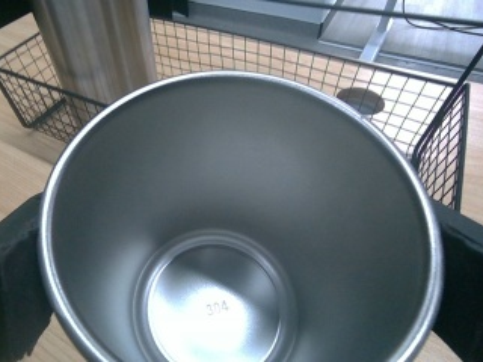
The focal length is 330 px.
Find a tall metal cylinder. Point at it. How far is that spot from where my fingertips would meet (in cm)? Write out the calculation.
Where the fingertips would meet: at (222, 205), depth ≈ 11.2 cm
Tall metal cylinder: at (94, 30), depth ≈ 23.5 cm
Forward = object depth − fingertip depth = 23.5 − 11.2 = 12.3 cm
Right of the fingertips ≈ -8.2 cm
Down from the fingertips ≈ -11.7 cm
Straight-line distance = √(forward² + right² + down²) = √(12.3² + (-8.2)² + (-11.7)²) = 18.9 cm
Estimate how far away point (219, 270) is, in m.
0.112
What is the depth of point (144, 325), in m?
0.098
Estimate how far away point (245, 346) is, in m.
0.098
